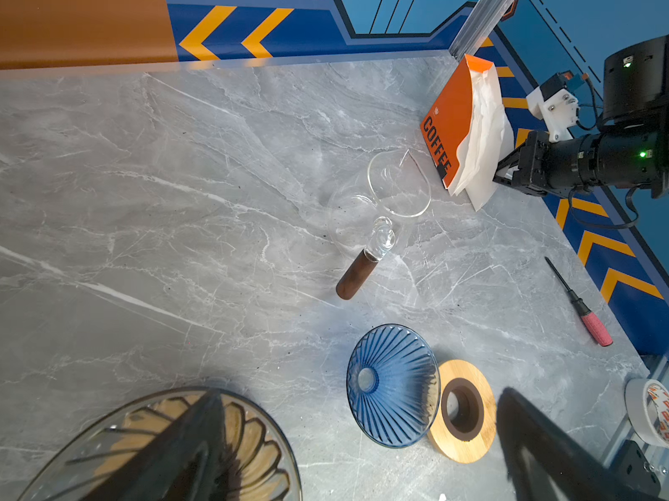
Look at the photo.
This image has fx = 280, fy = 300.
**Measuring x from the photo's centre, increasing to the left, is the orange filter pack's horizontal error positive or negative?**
Negative

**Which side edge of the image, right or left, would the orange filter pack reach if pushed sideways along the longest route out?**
Left

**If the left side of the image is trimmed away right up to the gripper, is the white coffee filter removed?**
No

